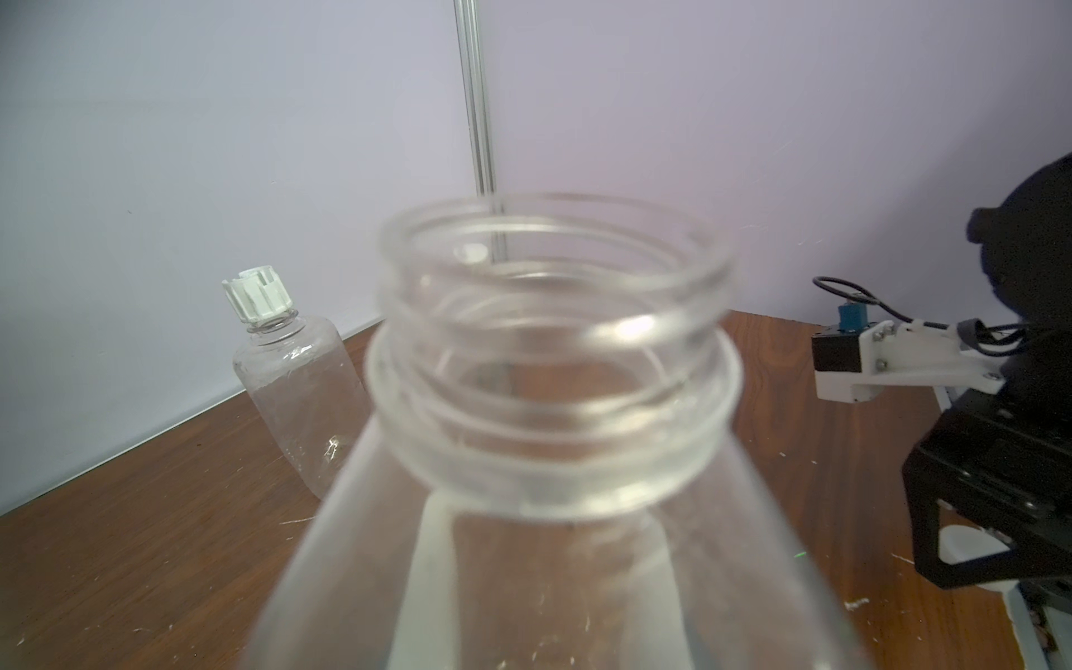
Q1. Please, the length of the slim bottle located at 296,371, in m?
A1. ~0.144 meters.

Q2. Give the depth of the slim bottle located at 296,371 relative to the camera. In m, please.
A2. ~0.262 meters.

